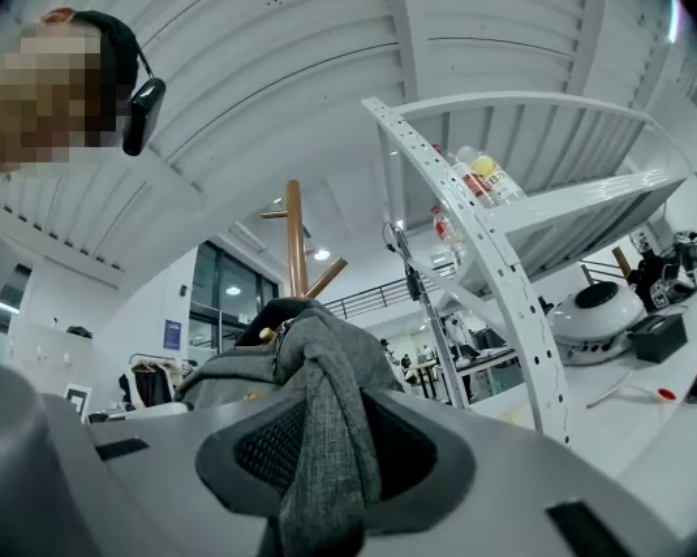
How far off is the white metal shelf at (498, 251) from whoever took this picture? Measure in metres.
0.26 m
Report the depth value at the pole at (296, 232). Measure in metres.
0.39 m
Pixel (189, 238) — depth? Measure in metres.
1.58 m
